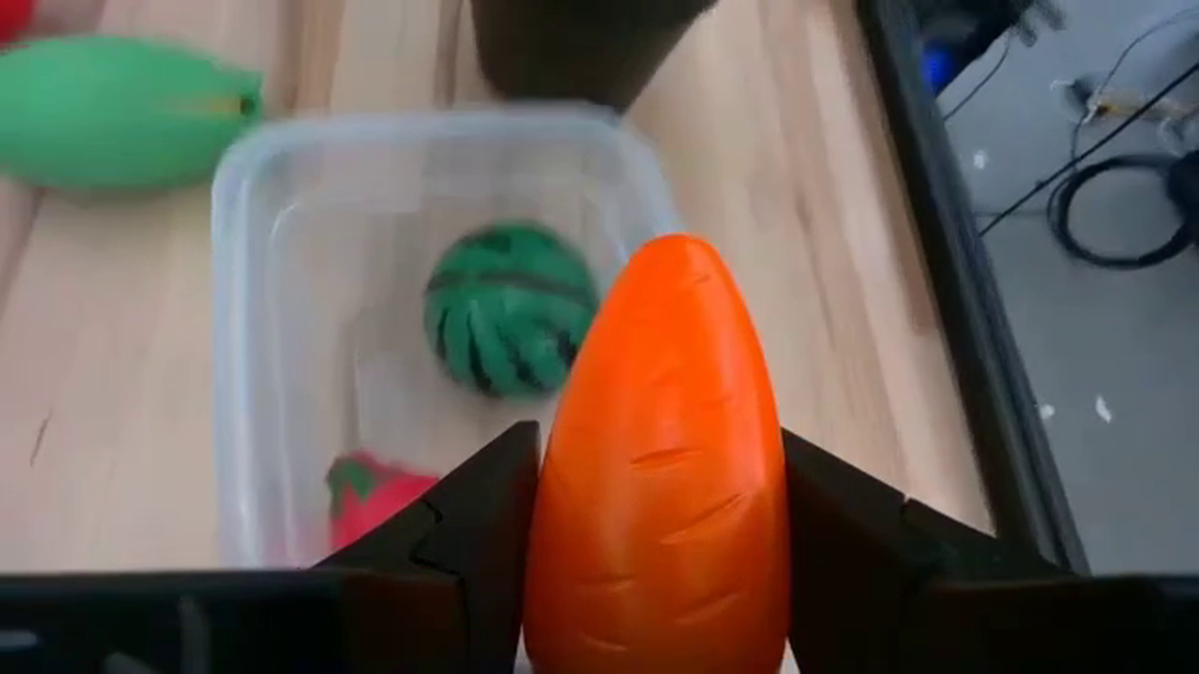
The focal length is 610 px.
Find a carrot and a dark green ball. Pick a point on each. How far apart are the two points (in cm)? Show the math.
Carrot: pixel (660, 549), depth ≈ 7.5 cm
Dark green ball: pixel (510, 291), depth ≈ 18.6 cm
Gap across the image ≈ 5.3 cm
Depth gap = 18.6 - 7.5 = 11.1 cm
Total distance = √(gap across the image² + depth gap²) = √(5.3² + 11.1²) = 12.3 cm
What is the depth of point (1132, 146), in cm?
186.0
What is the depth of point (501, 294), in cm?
18.6
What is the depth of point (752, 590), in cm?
7.5
